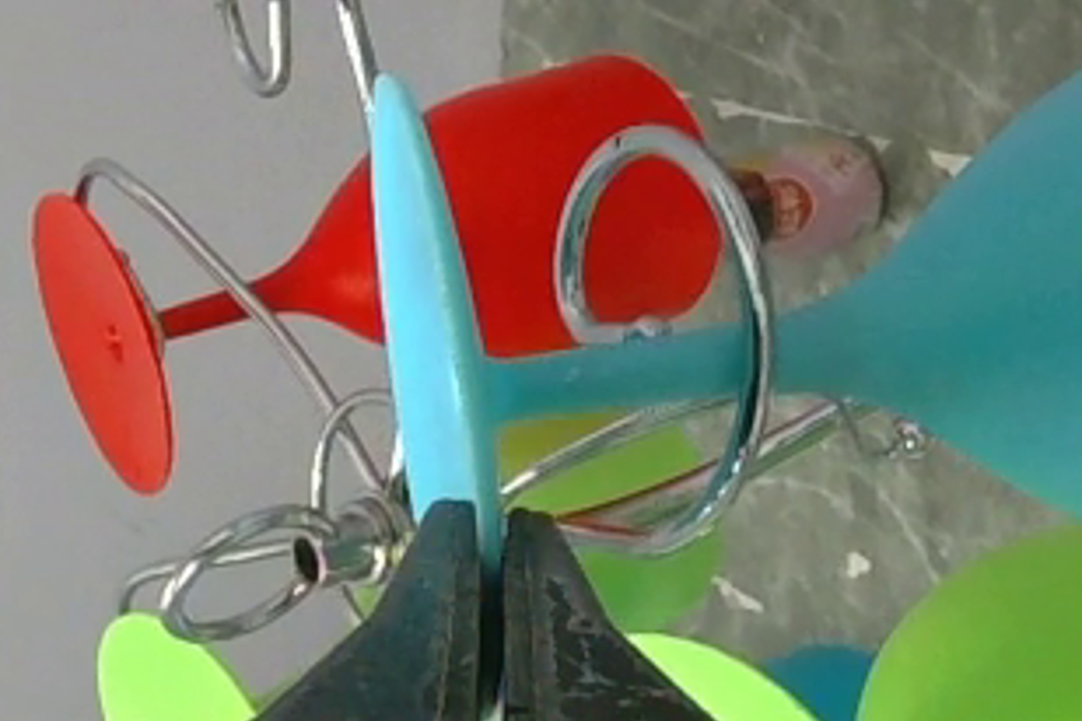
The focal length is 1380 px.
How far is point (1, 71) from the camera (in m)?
0.575
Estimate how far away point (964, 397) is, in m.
0.165
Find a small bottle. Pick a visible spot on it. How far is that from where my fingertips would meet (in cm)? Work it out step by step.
Where the fingertips would meet: at (522, 532), depth ≈ 14.9 cm
Small bottle: at (814, 194), depth ≈ 52.0 cm
Forward = object depth - fingertip depth = 52.0 - 14.9 = 37.1 cm
Right of the fingertips ≈ 11.3 cm
Down from the fingertips ≈ -8.1 cm
Distance = √(forward² + right² + down²) = √(37.1² + 11.3² + (-8.1)²) = 39.6 cm
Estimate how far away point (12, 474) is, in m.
0.632
